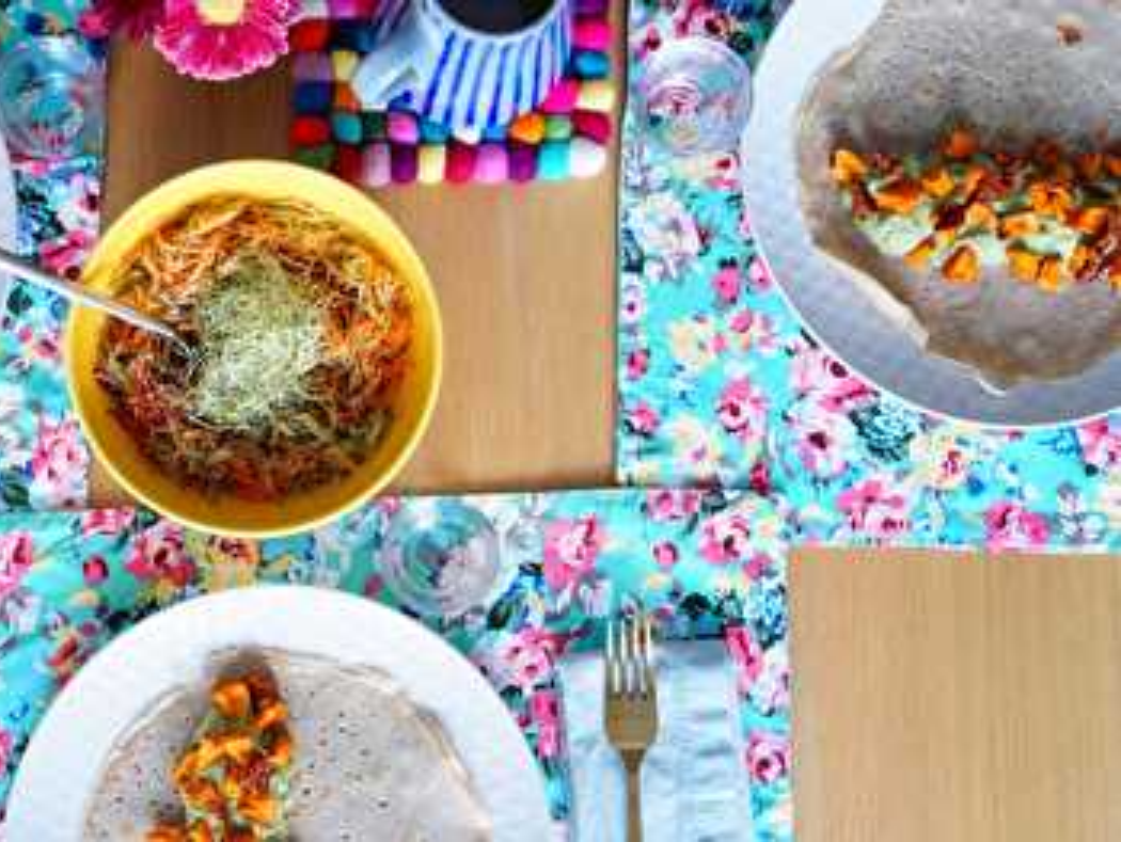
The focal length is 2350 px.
**Say the depth of the yellow bowl at <235, 507>. Report lengths in m.**
1.18m

**What is the depth value of the bowl of shredded vegetables at <257, 350>? Report lengths in m.**
1.19m

**i need the depth for the metal spoon
Report lengths in m.**
1.14m

